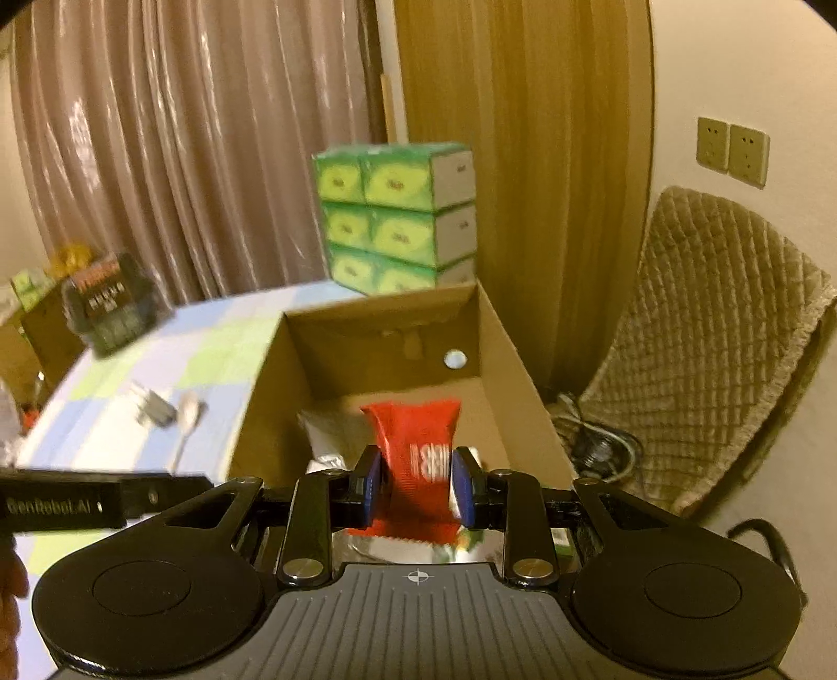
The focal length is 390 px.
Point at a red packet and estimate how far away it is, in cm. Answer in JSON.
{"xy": [414, 438], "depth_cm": 14.1}
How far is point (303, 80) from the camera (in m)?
1.122
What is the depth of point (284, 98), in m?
1.158
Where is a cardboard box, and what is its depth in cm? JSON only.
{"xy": [359, 270], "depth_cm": 65.1}
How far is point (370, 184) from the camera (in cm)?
52.7
